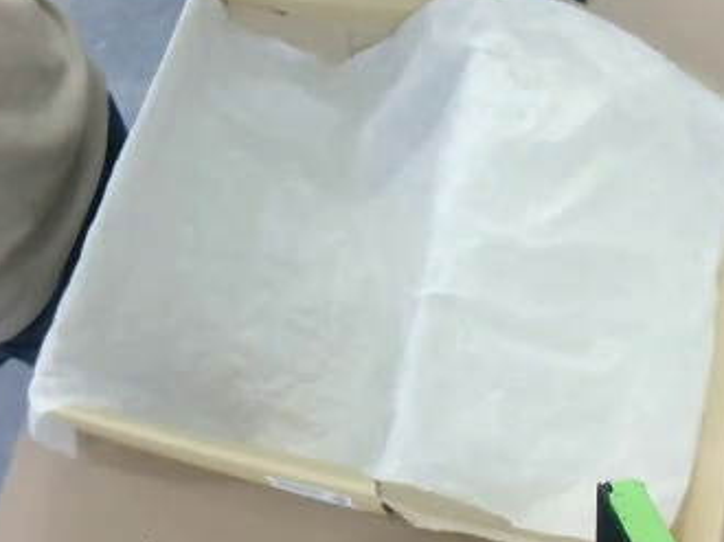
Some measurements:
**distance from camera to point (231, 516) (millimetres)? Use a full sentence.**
Looking through the camera, point (231, 516) is about 503 millimetres away.

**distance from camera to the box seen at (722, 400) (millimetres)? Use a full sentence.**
Looking through the camera, the box seen at (722, 400) is about 422 millimetres away.

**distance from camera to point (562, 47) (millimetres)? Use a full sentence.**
Looking through the camera, point (562, 47) is about 435 millimetres away.

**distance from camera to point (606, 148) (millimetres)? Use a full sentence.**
Looking through the camera, point (606, 148) is about 427 millimetres away.

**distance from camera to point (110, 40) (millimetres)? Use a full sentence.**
Looking through the camera, point (110, 40) is about 1813 millimetres away.

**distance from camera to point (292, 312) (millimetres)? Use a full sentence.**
Looking through the camera, point (292, 312) is about 556 millimetres away.

